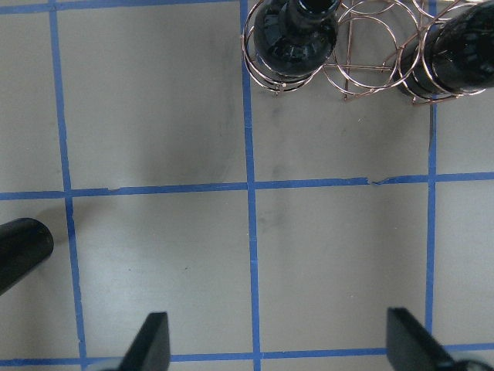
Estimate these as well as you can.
Question: Determine the left-right offset of the bottle at [296, 31] from the fingertips. Use centimetres.
Answer: 2.3 right

Question: If we only count the gripper's forward direction, how far is the bottle at [296, 31] from the fingertips, in centimetres? Digits only.
Answer: 12.2

